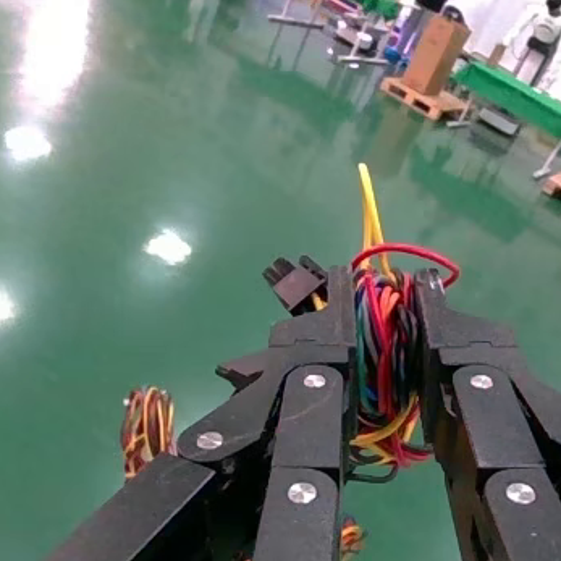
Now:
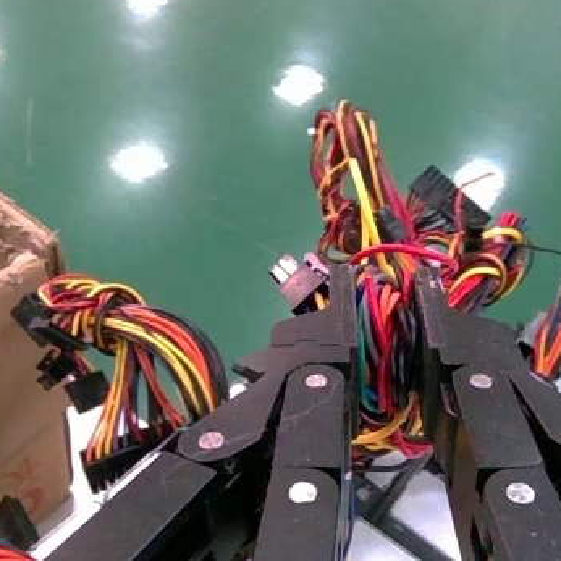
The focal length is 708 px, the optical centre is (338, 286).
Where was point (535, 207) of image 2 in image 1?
hidden
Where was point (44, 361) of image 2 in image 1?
out of view
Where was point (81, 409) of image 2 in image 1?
out of view
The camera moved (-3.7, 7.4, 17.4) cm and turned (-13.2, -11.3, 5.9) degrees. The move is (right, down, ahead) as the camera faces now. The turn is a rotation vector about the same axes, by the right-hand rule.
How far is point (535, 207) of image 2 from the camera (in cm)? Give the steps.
In image 1: hidden, so can't triangulate
Depth ≈ 247.7 cm
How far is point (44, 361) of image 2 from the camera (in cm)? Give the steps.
In image 1: out of view, so can't triangulate
Depth ≈ 33.5 cm
